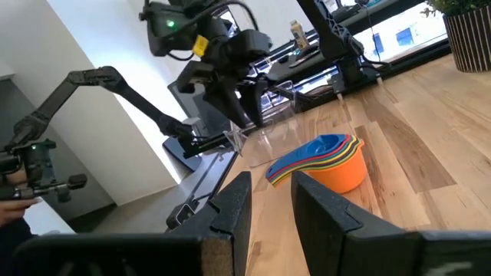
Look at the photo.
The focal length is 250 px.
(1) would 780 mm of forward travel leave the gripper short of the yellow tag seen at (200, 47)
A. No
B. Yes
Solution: A
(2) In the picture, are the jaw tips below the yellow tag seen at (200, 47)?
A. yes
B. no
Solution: A
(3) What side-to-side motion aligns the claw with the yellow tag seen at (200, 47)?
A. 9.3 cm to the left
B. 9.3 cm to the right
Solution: A
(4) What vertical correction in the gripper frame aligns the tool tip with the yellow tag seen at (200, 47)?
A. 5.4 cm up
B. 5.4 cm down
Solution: A
